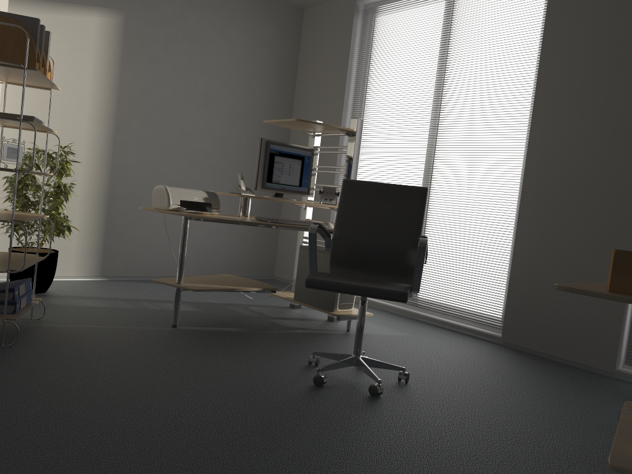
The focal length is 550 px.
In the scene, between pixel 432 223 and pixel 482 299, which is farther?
pixel 432 223

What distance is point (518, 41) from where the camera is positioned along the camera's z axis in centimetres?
431

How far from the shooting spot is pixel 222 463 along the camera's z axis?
179 centimetres

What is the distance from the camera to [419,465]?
195 cm

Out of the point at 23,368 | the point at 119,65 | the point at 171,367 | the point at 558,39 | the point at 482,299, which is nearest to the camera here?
the point at 23,368

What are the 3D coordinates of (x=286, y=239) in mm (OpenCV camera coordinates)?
(-331, 24, 6046)

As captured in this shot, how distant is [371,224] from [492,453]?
1336 millimetres

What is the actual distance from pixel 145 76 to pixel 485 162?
306 centimetres

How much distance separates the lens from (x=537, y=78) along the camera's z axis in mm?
3979

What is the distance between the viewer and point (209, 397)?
2.36 m

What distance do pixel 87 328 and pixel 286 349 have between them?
46.3 inches

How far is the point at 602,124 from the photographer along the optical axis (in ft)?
11.9

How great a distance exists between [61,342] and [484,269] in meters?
3.04

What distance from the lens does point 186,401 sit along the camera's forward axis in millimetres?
2288

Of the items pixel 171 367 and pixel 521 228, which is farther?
pixel 521 228

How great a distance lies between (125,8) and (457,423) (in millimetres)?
4284

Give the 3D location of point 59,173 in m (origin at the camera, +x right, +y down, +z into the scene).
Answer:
(-1.88, -0.47, 4.01)

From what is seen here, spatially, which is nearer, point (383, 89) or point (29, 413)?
point (29, 413)

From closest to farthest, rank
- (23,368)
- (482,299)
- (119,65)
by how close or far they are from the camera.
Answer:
(23,368) < (482,299) < (119,65)

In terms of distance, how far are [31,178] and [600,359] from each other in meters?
4.02

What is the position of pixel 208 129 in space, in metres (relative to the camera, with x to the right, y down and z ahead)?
(-1.06, -1.06, 5.40)

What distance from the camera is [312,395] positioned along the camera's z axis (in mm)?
2530

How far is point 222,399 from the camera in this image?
2.36 m
